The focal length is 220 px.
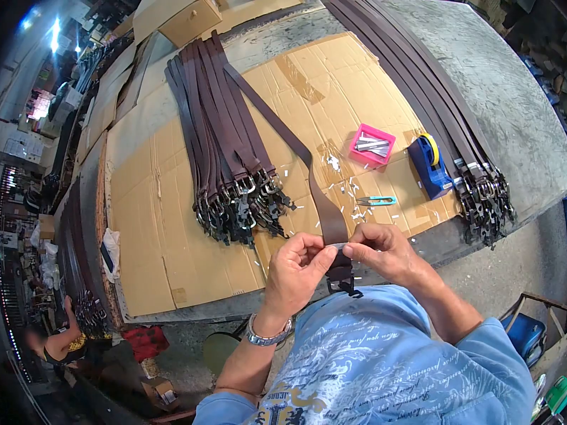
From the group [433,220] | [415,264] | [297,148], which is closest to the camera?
[415,264]

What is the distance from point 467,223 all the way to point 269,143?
617 mm

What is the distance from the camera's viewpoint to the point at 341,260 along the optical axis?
11.14 inches

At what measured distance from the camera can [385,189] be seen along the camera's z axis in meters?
0.52

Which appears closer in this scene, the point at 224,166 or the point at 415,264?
the point at 415,264

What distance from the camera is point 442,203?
0.46 meters

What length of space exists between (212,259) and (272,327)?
44.7cm

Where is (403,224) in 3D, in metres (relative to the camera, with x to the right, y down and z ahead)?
(0.303, 0.028, 0.492)

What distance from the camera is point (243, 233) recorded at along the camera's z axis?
611 millimetres

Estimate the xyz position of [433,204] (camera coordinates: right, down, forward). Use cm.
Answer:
(38.8, -2.3, 47.2)

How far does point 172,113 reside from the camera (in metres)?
0.82

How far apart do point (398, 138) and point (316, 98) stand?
277mm

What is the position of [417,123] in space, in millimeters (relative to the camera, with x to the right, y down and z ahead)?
(380, -261, 505)

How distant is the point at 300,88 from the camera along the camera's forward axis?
0.63m

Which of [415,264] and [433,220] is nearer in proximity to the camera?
[415,264]

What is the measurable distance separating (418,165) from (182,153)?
0.79m

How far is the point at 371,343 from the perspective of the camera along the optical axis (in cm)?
25.5

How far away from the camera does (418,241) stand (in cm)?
48.5

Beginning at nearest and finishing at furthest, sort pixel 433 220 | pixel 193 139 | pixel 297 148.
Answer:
1. pixel 433 220
2. pixel 297 148
3. pixel 193 139

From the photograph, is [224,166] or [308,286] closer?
[308,286]

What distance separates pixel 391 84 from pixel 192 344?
2068 mm

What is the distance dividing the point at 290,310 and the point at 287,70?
750mm

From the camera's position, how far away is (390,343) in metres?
0.24
